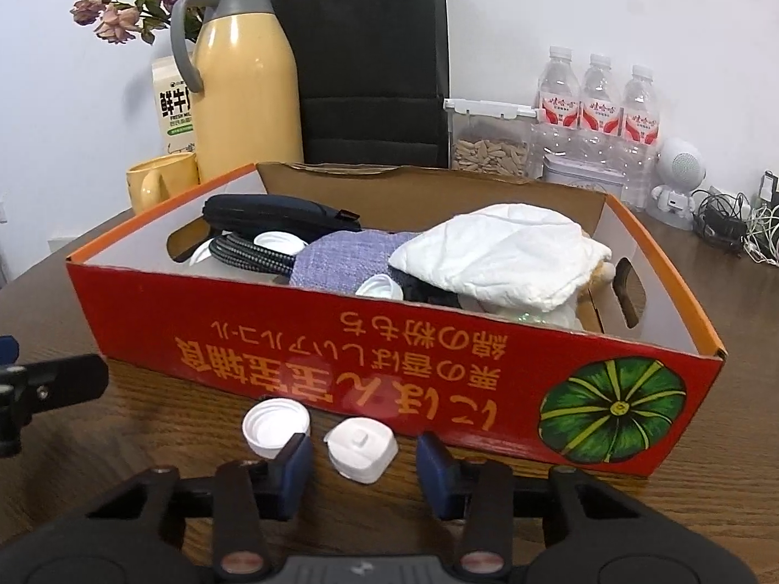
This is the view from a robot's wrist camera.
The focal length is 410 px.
- Hey, how wide's the small white cap located at column 361, row 446? Roughly is fine.
- approx. 3 centimetres
- If I'm looking through this camera, how far away is the red box? Roughly is fine.
- approx. 13 centimetres
- Please identify which of the smooth white plastic cap located at column 379, row 285 and the small white cap located at column 361, row 446 is nearest the camera.
- the small white cap
